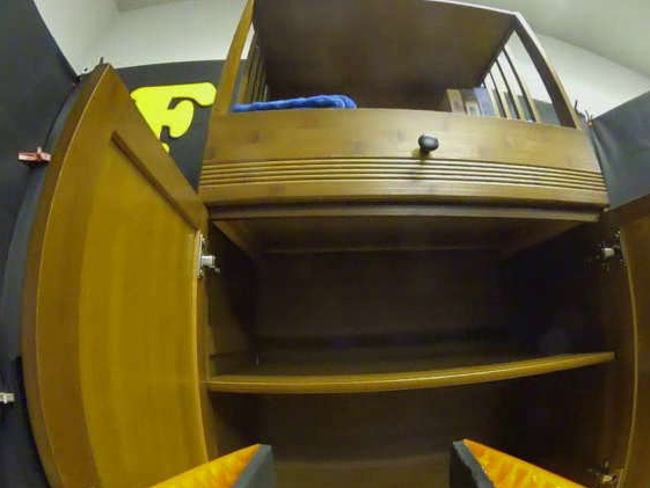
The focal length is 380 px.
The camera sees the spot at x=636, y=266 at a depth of 34.1 centimeters.
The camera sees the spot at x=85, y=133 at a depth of 15.4 centimeters.
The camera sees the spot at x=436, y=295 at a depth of 75.0 centimeters.
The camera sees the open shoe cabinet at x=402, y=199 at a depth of 43.3 centimeters.
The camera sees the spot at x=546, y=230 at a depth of 49.0 centimeters.
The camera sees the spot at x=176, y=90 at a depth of 101.3 centimeters.
